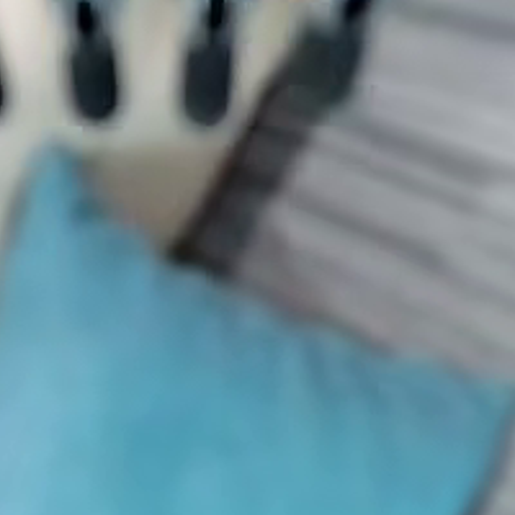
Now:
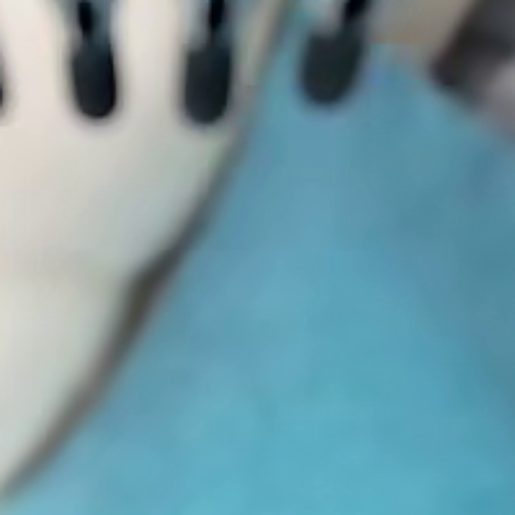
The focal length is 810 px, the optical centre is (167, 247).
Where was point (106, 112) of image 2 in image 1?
on the gripper
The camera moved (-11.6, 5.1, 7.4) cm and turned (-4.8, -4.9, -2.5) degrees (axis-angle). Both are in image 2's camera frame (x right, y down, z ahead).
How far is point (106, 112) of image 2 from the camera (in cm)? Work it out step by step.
In image 1: it moves with the camera, so can't triangulate
Estimated depth ≈ 14.9 cm
